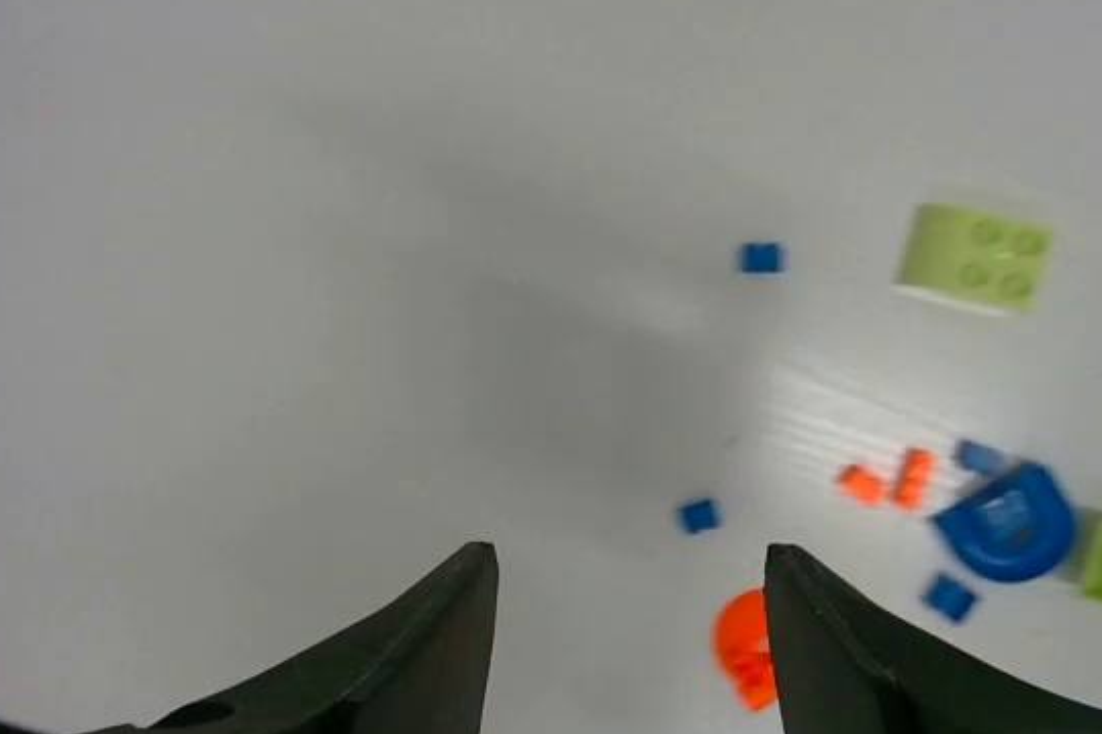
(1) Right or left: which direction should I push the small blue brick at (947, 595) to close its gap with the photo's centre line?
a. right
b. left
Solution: b
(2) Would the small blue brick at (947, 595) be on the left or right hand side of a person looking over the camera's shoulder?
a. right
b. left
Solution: a
